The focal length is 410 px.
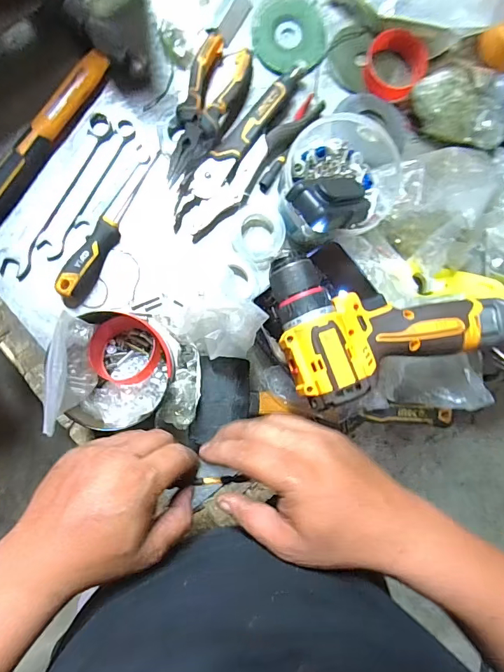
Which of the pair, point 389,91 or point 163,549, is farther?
point 389,91

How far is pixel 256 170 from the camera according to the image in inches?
19.22

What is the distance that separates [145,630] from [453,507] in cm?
141.0

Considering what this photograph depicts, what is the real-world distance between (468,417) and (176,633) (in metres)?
1.387

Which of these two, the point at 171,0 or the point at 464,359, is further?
the point at 171,0

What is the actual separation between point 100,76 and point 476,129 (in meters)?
0.431

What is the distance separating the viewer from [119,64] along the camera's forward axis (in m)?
0.473

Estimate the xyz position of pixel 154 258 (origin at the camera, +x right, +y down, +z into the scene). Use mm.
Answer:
(-114, -89, 485)

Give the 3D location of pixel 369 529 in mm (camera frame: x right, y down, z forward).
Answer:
(71, 117, 244)

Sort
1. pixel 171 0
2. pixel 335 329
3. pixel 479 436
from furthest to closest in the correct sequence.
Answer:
pixel 479 436 → pixel 171 0 → pixel 335 329

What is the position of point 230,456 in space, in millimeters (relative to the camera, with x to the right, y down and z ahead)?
(-15, 81, 272)

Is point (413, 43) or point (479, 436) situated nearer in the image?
point (413, 43)

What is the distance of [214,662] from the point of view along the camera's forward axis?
0.199 m

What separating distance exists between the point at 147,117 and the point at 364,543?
483 mm

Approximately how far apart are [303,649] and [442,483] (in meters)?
1.330

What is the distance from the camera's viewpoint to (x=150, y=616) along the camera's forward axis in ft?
0.756

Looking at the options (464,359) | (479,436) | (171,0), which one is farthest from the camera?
(479,436)

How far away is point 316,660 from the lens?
0.198 m

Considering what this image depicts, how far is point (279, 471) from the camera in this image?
0.831ft

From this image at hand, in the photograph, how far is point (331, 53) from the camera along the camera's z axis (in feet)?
1.717

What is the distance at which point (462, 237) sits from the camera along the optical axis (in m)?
0.509

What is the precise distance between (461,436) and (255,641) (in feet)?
4.471

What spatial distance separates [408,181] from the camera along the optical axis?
496mm
